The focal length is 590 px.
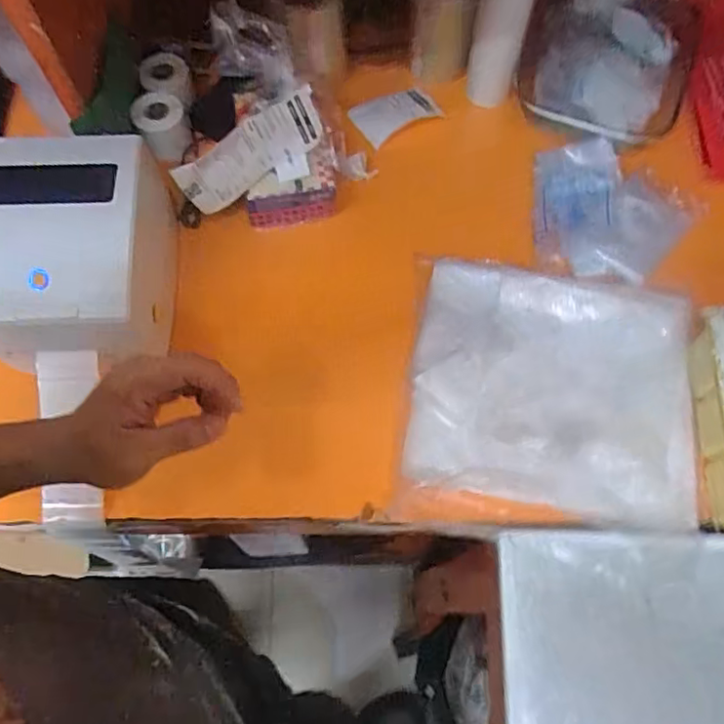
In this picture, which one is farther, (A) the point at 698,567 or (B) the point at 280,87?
(B) the point at 280,87

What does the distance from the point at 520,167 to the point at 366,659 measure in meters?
1.085

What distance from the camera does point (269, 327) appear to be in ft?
2.446

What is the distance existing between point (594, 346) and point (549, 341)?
0.166ft

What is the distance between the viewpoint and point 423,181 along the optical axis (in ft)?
2.718

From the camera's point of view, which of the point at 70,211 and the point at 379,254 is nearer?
the point at 70,211

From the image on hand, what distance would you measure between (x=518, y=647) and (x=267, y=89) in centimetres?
70.5

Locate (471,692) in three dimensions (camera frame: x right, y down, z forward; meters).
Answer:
(0.203, 0.609, 1.092)

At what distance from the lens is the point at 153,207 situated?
0.701 meters

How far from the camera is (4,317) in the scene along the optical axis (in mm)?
567

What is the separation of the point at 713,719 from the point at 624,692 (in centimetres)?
8.3

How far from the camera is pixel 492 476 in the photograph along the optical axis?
1.983 feet

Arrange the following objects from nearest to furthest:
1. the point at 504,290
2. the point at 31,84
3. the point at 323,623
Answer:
the point at 504,290
the point at 31,84
the point at 323,623

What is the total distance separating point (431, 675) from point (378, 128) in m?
1.034

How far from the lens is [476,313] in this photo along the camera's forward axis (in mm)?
705

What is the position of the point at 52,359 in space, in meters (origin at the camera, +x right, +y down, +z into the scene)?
(-0.330, -0.003, 0.631)

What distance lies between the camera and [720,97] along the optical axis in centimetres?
81.5

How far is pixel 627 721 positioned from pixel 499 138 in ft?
2.300

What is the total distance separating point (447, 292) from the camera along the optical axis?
72.4 cm

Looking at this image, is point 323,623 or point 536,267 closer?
point 536,267

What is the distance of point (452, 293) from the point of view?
723mm

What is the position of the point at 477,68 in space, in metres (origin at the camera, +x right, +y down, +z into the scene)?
(0.160, -0.405, 0.818)

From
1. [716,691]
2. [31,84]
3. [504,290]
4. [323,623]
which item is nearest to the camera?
[716,691]
